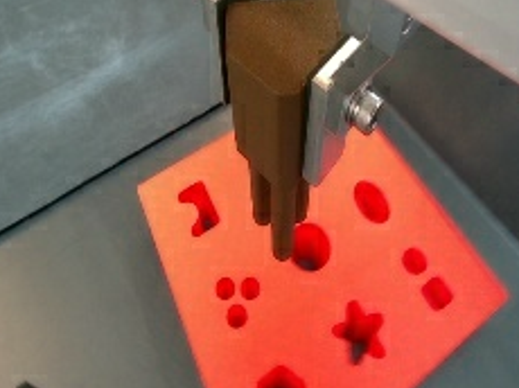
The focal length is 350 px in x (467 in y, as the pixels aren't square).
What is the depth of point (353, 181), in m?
0.33
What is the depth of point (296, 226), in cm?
30.8
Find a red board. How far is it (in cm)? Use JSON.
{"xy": [296, 359], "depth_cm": 25.6}
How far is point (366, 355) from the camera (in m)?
0.26
